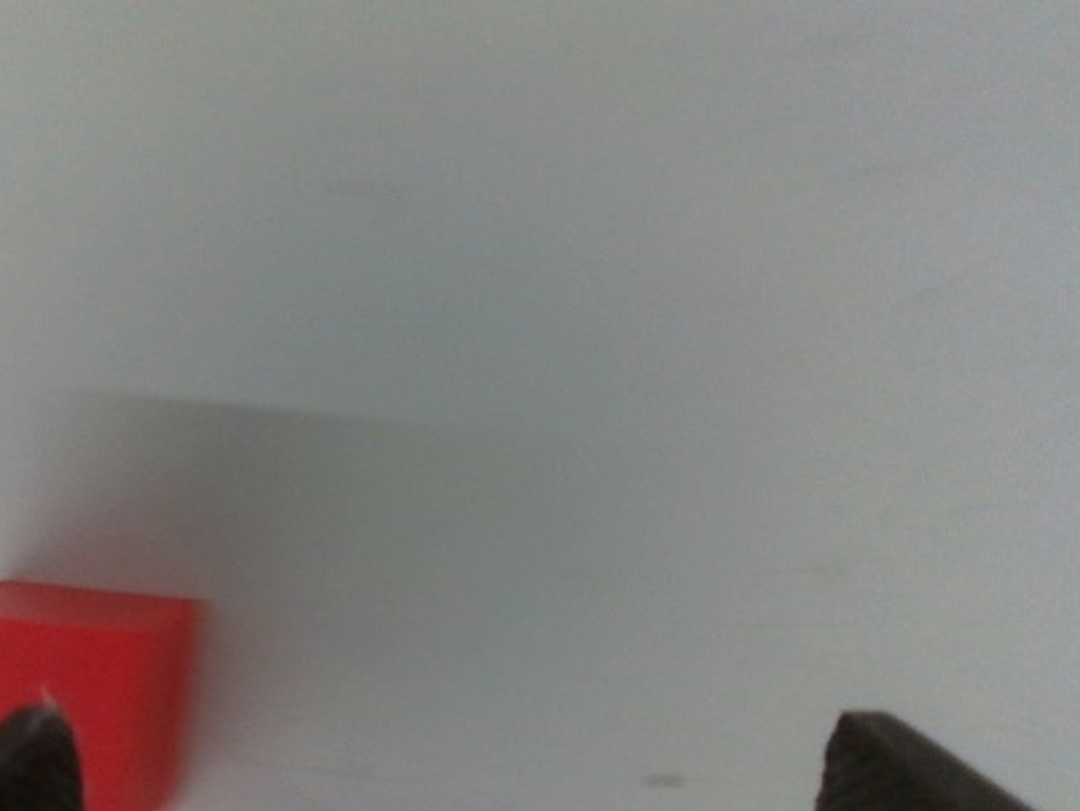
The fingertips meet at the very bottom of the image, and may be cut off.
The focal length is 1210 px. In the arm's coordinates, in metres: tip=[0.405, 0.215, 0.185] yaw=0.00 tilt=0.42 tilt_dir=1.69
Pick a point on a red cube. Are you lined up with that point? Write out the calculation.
Red cube: at (14, 643)
Going straight down, the gripper lands at: (448, 663)
Gap right in the image ≈ -0.078 m
Gap up in the image ≈ 0.009 m
Image right, in the arm's axes = (cos(yaw), sin(yaw)) = (cos(0.00), sin(0.00)) = (1.000, 0.000)
Image up, in the arm's axes = (-sin(yaw), cos(yaw)) = (0.000, 1.000)
Move = gap right × image right + gap up × image up = -0.078 × (1.000, 0.000) + 0.009 × (0.000, 1.000) = (-0.078, 0.009) m
New position = tip + move = (0.405, 0.215) + (-0.078, 0.009) = (0.327, 0.224) m
Distance to move = √((-0.078)² + 0.009²) = 0.079 m
Lined up (within 0.02 m)? 0.079 ≥ 0.02, so no
